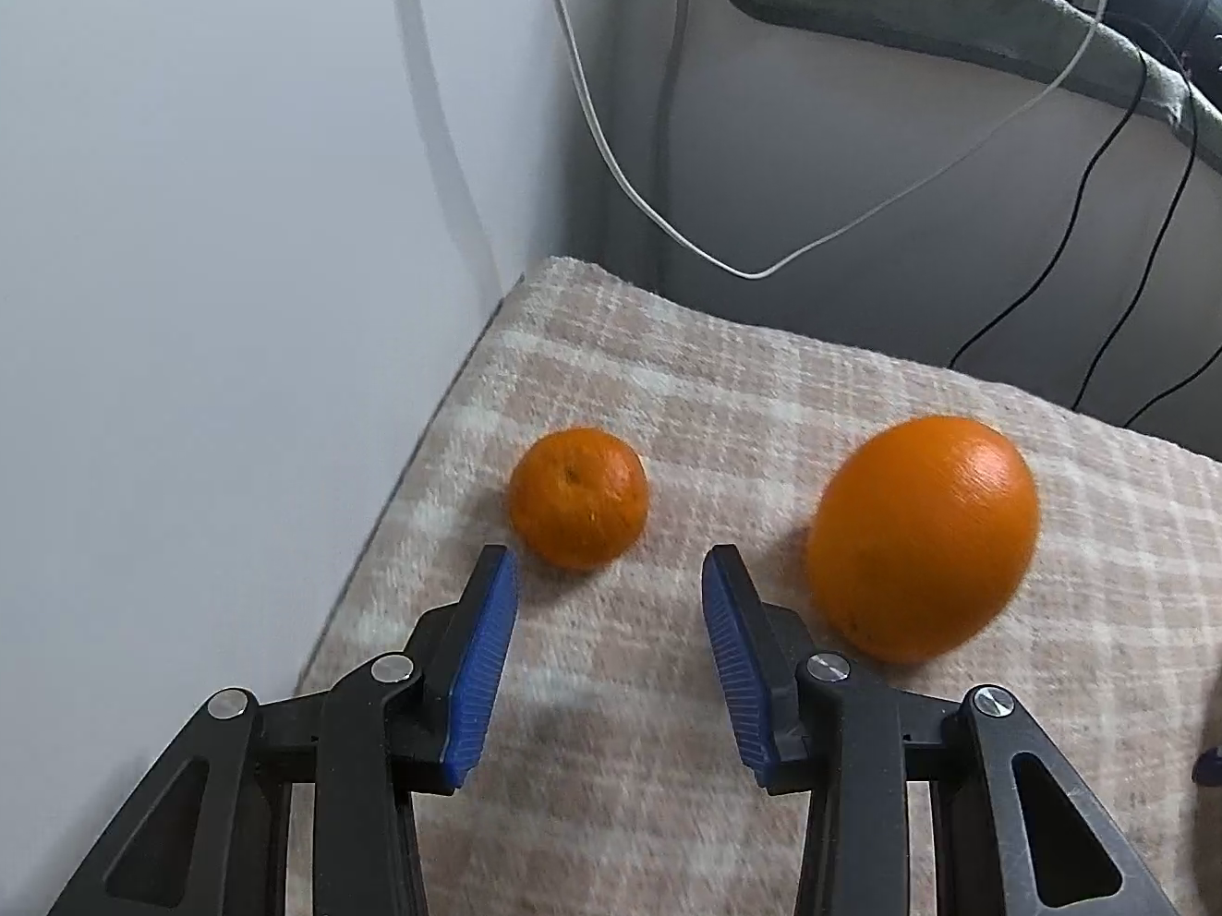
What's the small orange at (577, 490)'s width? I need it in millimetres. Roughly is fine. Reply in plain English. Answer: roughly 38 millimetres
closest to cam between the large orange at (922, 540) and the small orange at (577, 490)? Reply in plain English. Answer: The large orange.
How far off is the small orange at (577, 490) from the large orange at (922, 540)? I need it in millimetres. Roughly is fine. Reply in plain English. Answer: Around 86 millimetres.
